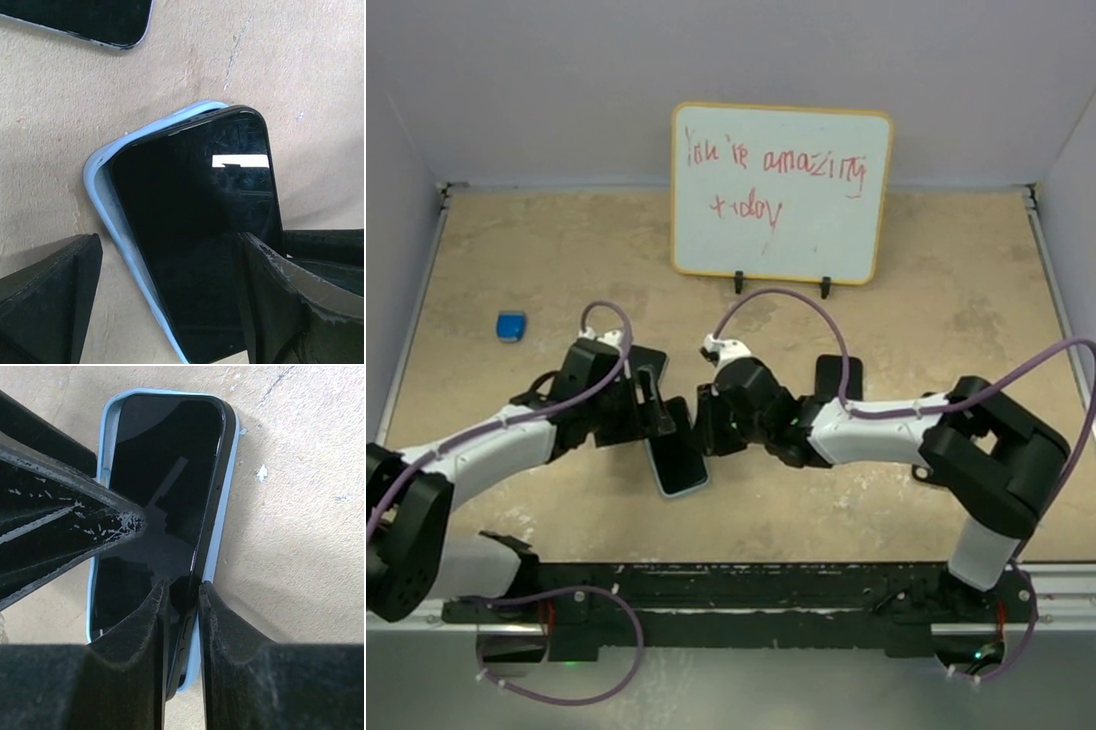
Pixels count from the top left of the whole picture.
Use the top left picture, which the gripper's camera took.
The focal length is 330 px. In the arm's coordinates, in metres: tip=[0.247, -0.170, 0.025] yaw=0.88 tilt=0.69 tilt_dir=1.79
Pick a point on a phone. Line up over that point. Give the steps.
Phone: at (196, 228)
Where the gripper would land: (165, 237)
Error right in the picture ≈ 0.015 m
Error up in the picture ≈ 0.004 m
Picture right, in the arm's axes = (cos(yaw), sin(yaw)) = (cos(0.88), sin(0.88)) = (0.637, 0.771)
Picture up, in the arm's axes = (-sin(yaw), cos(yaw)) = (-0.771, 0.637)
Move = error right × picture right + error up × picture up = 0.015 × (0.637, 0.771) + 0.004 × (-0.771, 0.637) = (0.006, 0.014) m
New position = tip + move = (0.247, -0.170) + (0.006, 0.014) = (0.253, -0.156) m
Distance to move = √(0.006² + 0.014²) = 0.015 m
Already lined up (within 0.02 m)? 0.015 < 0.02, so yes
